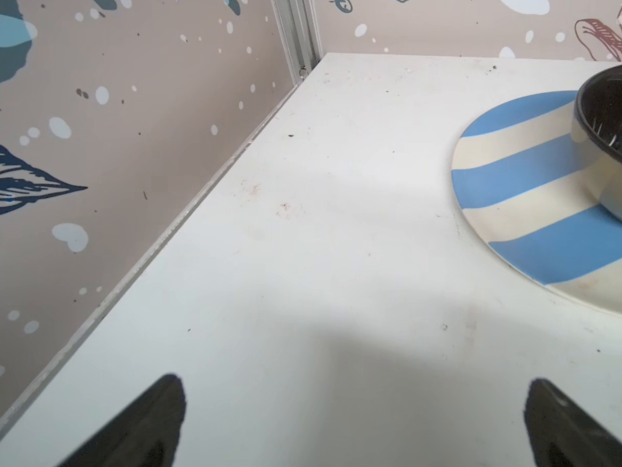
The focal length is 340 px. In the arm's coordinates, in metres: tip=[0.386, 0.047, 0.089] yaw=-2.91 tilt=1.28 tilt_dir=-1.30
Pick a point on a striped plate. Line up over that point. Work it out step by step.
Striped plate: pixel (534, 215)
Spot straight below the gripper: (380, 463)
Error right in the image ≈ 0.107 m
Error up in the image ≈ 0.119 m
Image right, in the arm's axes = (cos(yaw), sin(yaw)) = (cos(-2.91), sin(-2.91)) = (-0.973, -0.230)
Image up, in the arm's axes = (-sin(yaw), cos(yaw)) = (0.230, -0.973)
Move = error right × image right + error up × image up = 0.107 × (-0.973, -0.230) + 0.119 × (0.230, -0.973) = (-0.077, -0.140) m
Goal = tip + move = (0.386, 0.047) + (-0.077, -0.140) = (0.309, -0.093) m
Length of the move = √((-0.077)² + (-0.140)²) = 0.160 m
Lined up before the move (within 0.02 m)? 0.160 ≥ 0.02, so no
